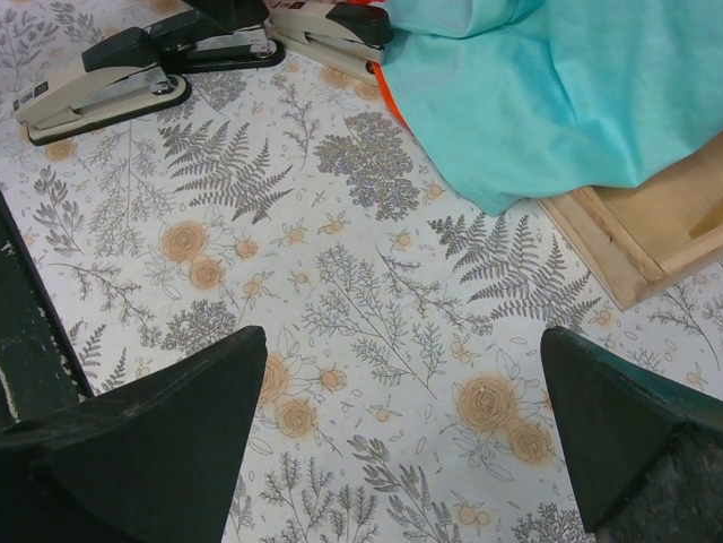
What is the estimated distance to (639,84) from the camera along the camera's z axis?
37.7 centimetres

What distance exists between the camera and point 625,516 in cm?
8.9

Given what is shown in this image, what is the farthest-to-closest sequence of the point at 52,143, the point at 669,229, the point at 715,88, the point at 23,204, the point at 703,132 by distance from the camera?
the point at 52,143
the point at 23,204
the point at 669,229
the point at 703,132
the point at 715,88

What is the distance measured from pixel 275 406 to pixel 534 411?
0.193m

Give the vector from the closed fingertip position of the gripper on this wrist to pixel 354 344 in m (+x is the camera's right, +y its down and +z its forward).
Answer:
(-0.018, 0.037, 0.238)

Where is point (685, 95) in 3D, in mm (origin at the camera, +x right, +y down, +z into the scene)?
(249, -136, 354)

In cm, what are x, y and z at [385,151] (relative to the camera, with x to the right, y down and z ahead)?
(2.4, -11.5, 47.0)

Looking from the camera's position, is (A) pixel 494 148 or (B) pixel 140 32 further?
(B) pixel 140 32

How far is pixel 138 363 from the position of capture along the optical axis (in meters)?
0.394

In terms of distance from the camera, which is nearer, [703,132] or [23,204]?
[703,132]

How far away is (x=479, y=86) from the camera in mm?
424

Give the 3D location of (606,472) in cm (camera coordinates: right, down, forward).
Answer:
(5.2, 4.2, 9.8)

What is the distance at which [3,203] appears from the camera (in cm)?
47.6

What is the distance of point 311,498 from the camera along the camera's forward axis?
0.339 m

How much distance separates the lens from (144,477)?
0.085 m

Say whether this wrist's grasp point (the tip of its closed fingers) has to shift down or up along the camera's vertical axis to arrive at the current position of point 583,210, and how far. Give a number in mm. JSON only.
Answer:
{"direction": "up", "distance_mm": 68}

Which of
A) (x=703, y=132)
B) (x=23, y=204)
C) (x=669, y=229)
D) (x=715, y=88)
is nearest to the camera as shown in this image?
(x=715, y=88)

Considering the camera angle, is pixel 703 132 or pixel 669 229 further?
pixel 669 229

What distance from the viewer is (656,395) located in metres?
0.084

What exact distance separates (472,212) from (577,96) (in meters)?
0.138

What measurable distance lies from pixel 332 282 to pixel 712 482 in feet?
1.174

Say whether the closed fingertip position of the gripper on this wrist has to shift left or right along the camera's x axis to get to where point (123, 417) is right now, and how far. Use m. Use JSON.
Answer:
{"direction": "left", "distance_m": 0.051}

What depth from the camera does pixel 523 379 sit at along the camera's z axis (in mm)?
362

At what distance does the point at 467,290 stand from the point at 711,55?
9.68 inches

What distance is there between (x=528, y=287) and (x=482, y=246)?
0.053m

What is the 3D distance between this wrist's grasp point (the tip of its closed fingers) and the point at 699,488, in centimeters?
9.1

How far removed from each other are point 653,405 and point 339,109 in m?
0.464
